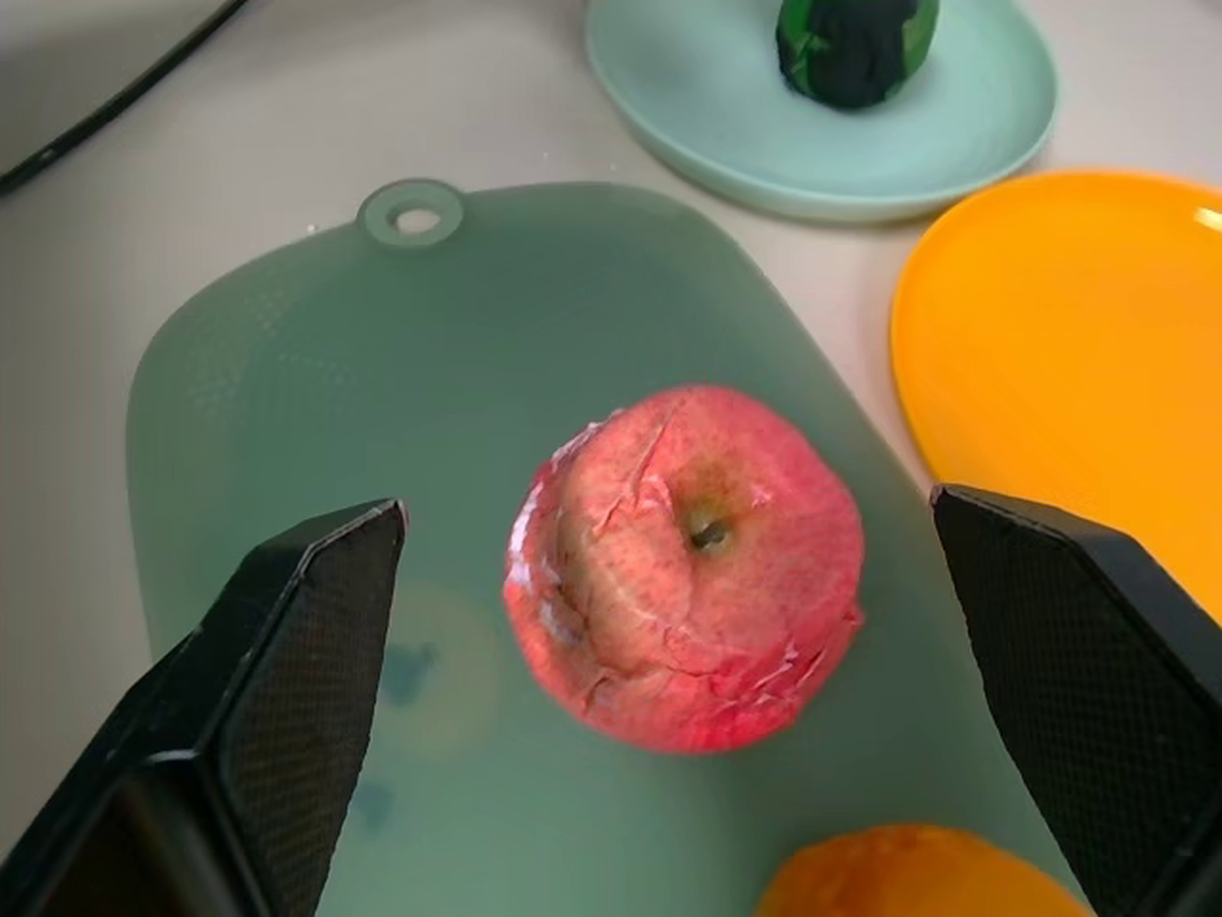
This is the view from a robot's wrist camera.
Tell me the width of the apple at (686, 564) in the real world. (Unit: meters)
0.077 meters

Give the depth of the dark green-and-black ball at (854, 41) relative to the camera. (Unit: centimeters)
29.6 centimeters

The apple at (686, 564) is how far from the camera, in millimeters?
149 millimeters

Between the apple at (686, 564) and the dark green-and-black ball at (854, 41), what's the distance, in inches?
9.9 inches

